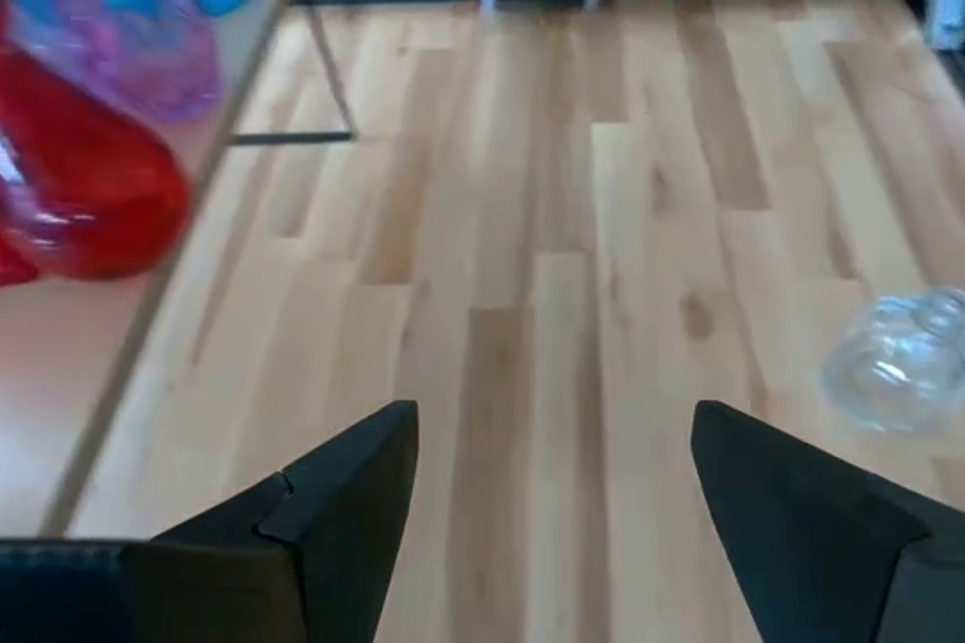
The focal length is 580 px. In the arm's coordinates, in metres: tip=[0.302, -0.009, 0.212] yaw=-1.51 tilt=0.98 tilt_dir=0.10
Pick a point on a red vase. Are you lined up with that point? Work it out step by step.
Red vase: at (84, 172)
Where the gripper would land, going straight down: (563, 623)
Gap right in the image ≈ -0.164 m
Gap up in the image ≈ 0.117 m
Image right, in the arm's axes = (cos(yaw), sin(yaw)) = (cos(-1.51), sin(-1.51)) = (0.061, -0.998)
Image up, in the arm's axes = (-sin(yaw), cos(yaw)) = (0.998, 0.061)
Move = gap right × image right + gap up × image up = -0.164 × (0.061, -0.998) + 0.117 × (0.998, 0.061) = (0.107, 0.171) m
Target = tip + move = (0.302, -0.009) + (0.107, 0.171) = (0.409, 0.162) m
Length of the move = √(0.107² + 0.171²) = 0.202 m
Lined up (within 0.02 m)? 0.202 ≥ 0.02, so no
